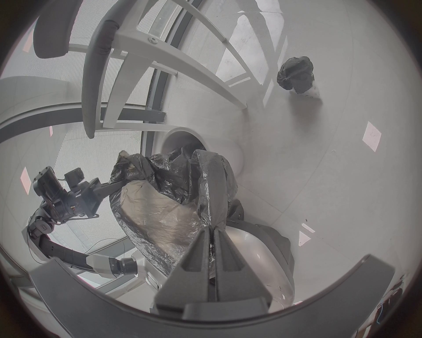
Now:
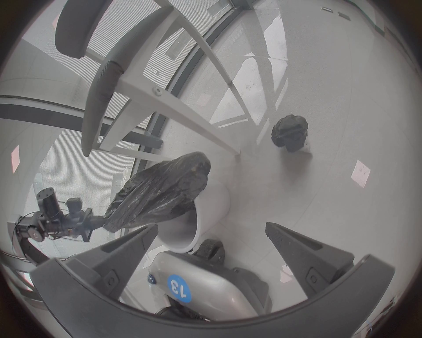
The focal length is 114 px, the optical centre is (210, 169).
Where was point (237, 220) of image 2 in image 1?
[253, 176]
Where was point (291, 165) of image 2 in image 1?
[301, 112]
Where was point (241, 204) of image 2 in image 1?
[254, 159]
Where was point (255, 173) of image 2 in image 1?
[266, 125]
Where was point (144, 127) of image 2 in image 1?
[144, 103]
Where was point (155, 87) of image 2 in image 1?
[151, 37]
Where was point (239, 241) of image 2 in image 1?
[256, 198]
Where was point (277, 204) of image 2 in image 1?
[291, 155]
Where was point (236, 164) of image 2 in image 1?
[244, 118]
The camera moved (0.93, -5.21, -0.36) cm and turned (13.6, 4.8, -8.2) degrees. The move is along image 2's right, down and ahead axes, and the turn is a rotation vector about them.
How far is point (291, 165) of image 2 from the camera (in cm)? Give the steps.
In image 1: (301, 112)
Lens distortion: too large to triangulate
Depth by eye ~ 34.0 cm
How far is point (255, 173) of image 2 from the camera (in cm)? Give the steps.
In image 1: (266, 125)
Lens distortion: too large to triangulate
Depth by eye ~ 40.3 cm
